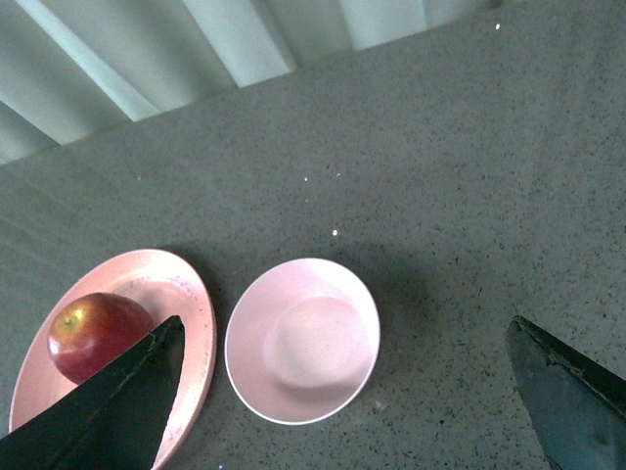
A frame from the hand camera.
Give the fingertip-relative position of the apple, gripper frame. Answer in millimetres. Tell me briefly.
Roughly 191 millimeters left, 159 millimeters down and 161 millimeters forward.

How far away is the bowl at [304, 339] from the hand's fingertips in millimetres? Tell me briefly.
Something like 230 millimeters.

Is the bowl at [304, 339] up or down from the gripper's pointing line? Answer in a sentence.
For pointing at the bowl at [304, 339], the required vertical shift in the gripper's own frame is down.

